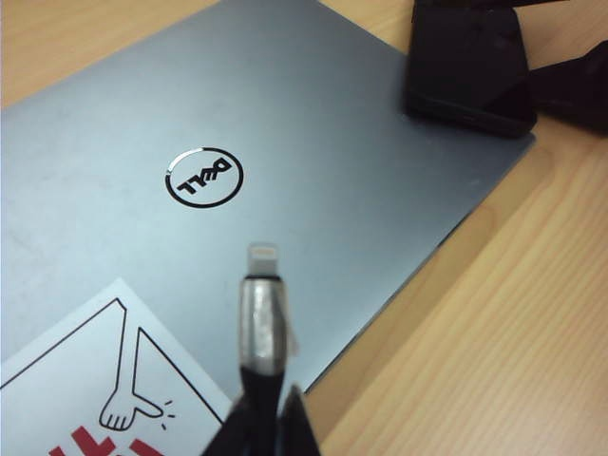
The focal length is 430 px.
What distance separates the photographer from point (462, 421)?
0.632ft

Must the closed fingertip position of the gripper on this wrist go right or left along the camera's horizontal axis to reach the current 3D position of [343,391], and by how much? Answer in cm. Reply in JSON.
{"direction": "right", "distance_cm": 2.3}

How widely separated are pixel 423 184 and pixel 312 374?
119 mm

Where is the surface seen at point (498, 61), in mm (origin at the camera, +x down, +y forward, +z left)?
(-109, 281, -120)

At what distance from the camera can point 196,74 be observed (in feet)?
0.88

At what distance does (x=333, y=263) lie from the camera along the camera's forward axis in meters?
0.21

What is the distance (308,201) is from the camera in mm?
224

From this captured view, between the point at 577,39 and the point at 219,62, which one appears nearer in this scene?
the point at 219,62

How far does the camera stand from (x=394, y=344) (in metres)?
0.21

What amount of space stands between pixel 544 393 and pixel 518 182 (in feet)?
0.41

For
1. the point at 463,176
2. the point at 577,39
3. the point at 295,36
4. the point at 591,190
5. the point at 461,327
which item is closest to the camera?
the point at 461,327

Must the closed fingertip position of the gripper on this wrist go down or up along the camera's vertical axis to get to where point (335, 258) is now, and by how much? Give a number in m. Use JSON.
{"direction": "up", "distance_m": 0.024}

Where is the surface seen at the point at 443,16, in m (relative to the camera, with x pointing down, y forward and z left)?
(-0.150, 0.307, -0.093)

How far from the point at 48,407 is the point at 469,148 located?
0.789 ft

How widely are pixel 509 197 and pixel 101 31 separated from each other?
305 millimetres

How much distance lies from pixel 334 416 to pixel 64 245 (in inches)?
5.78

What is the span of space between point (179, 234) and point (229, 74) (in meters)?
0.12

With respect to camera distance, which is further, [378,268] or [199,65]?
[199,65]

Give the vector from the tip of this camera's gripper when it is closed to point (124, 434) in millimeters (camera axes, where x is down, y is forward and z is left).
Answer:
(40, 69, 61)

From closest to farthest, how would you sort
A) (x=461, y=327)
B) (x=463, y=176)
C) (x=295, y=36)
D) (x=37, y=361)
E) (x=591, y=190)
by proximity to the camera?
(x=37, y=361)
(x=461, y=327)
(x=463, y=176)
(x=591, y=190)
(x=295, y=36)

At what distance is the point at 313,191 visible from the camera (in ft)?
0.75

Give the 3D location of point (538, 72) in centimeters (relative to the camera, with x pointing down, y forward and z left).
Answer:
(-10.3, 28.4, -14.8)

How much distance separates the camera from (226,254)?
206 millimetres

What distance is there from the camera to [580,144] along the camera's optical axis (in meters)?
0.28

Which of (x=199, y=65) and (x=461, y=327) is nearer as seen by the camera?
(x=461, y=327)

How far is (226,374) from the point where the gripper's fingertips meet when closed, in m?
0.09

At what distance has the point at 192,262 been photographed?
0.20 m
